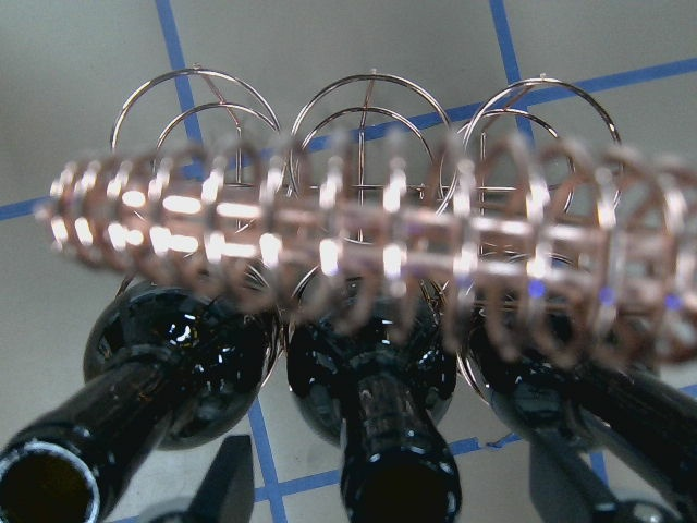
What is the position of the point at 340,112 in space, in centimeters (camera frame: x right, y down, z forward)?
(-1.0, -10.4, 35.9)

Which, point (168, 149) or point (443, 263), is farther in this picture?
point (168, 149)

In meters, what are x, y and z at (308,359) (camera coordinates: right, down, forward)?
(-0.019, 0.041, 0.204)

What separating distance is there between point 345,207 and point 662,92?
1.297 ft

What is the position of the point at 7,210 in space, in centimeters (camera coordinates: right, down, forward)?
(-24.7, -3.4, 35.5)

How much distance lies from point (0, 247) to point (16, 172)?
5.5 centimetres

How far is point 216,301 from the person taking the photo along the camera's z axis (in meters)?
0.203

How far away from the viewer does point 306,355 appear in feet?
0.673

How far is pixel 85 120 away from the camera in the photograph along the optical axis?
0.356 metres

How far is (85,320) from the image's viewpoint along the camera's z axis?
1.175 ft

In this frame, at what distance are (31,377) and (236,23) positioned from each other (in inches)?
11.51

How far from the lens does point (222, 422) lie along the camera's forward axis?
7.97 inches

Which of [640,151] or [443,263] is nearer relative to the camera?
[443,263]

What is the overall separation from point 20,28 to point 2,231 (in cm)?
14.4

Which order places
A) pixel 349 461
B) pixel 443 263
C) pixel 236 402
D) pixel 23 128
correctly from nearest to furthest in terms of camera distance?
pixel 443 263 < pixel 349 461 < pixel 236 402 < pixel 23 128

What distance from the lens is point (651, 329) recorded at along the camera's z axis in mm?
75

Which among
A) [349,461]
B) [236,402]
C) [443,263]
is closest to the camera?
[443,263]

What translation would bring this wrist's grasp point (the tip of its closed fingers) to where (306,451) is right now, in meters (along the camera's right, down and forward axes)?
(-0.046, 0.080, 0.204)

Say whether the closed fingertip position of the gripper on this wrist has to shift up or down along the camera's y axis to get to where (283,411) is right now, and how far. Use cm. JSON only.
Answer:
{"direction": "down", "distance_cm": 5.0}

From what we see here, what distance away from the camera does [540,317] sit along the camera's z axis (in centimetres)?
7.8

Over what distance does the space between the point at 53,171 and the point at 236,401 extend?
25.6cm

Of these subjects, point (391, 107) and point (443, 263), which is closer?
point (443, 263)

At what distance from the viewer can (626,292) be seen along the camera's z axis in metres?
0.074

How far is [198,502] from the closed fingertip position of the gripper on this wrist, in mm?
67

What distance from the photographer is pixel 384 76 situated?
33.1 centimetres

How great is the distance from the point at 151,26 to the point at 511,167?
27.7 centimetres

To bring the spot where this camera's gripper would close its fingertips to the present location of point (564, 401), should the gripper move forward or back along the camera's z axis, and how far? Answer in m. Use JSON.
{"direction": "forward", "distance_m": 0.026}
